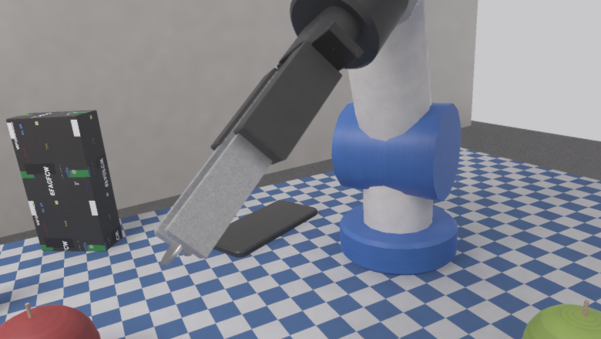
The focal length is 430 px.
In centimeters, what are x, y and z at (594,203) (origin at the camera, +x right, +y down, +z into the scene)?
(38.3, 4.4, 57.2)

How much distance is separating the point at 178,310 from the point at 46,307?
12.5 centimetres

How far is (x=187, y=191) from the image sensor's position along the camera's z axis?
231 mm

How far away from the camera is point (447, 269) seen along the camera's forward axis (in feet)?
1.438

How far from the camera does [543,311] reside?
285mm

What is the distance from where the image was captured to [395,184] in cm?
42.2

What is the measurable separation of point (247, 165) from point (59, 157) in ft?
1.222

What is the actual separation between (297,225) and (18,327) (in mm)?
335

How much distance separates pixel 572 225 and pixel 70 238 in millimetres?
602

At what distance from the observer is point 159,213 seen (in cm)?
63.5

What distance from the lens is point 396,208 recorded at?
436mm

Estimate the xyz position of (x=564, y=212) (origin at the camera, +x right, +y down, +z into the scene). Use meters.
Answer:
(0.331, 0.054, 0.550)

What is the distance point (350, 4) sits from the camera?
0.818 feet

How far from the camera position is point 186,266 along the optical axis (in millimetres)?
477

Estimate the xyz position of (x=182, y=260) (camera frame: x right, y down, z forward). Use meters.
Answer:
(-0.134, 0.104, 0.490)

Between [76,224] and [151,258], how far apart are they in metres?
0.105

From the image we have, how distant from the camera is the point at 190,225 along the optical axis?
0.200 metres

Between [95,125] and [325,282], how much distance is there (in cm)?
32.4
